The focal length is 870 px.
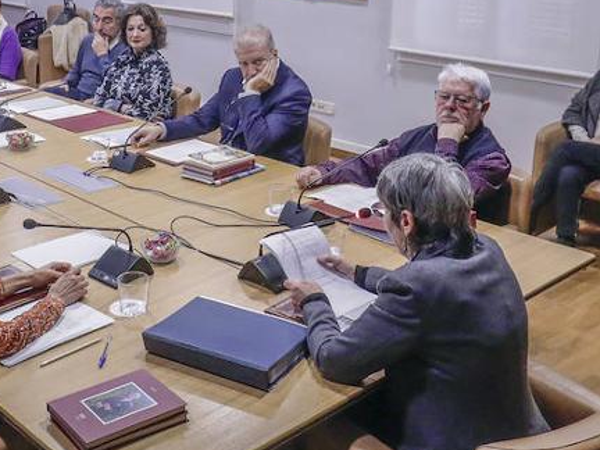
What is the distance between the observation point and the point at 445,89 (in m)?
3.09

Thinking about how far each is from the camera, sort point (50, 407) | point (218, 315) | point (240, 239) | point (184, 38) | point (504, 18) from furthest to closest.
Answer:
point (184, 38) → point (504, 18) → point (240, 239) → point (218, 315) → point (50, 407)

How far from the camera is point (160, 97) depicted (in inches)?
173

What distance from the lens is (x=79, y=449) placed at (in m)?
1.61

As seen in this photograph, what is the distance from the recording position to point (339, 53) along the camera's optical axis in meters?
5.84

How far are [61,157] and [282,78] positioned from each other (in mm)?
1027

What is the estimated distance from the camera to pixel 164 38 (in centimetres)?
438

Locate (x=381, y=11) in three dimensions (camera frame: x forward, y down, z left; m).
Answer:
(5.56, -1.38, -0.51)

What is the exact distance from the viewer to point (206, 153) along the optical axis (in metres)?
3.36

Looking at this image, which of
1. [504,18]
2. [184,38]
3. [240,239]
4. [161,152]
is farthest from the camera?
[184,38]

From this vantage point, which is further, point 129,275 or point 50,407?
point 129,275

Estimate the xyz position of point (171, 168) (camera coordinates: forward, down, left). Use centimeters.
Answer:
(328, -22, 50)

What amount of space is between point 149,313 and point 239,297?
0.24 metres

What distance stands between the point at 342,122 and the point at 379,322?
4286 mm

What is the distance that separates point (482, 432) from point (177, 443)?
0.63 meters

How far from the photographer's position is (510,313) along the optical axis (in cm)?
183

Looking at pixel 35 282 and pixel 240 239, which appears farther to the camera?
pixel 240 239

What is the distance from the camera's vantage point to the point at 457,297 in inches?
70.2

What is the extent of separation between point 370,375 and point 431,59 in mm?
3775

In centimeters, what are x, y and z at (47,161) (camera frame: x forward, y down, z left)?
(329, -25, 99)

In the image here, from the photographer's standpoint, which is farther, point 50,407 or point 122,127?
point 122,127

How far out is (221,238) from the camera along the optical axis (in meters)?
2.62

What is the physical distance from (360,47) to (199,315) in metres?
3.97
